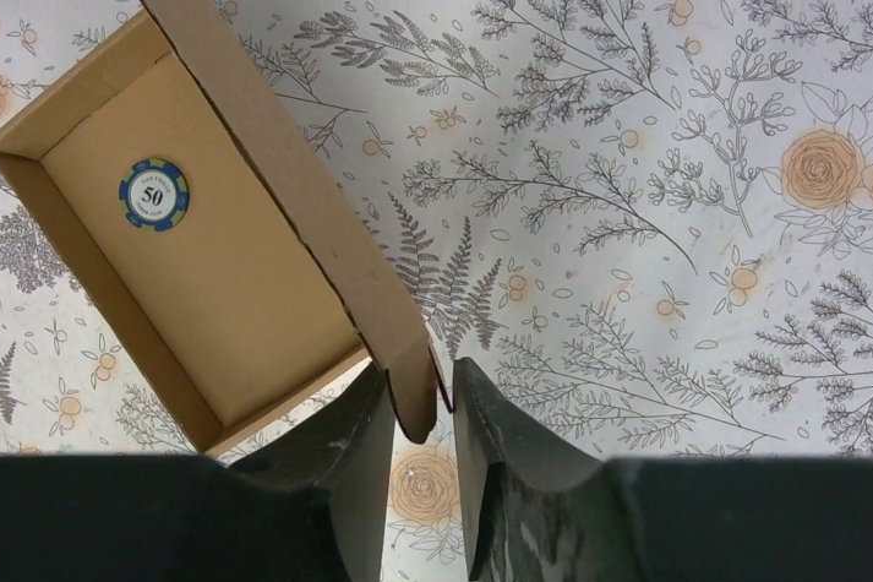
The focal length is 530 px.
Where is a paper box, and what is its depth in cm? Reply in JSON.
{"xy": [250, 299], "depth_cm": 29.5}
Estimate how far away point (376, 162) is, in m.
0.285
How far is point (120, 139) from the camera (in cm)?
29.3
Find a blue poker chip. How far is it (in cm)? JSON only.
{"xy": [152, 189], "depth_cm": 29.3}
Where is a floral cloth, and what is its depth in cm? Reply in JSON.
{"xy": [636, 172], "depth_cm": 27.5}
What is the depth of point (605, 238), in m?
0.278
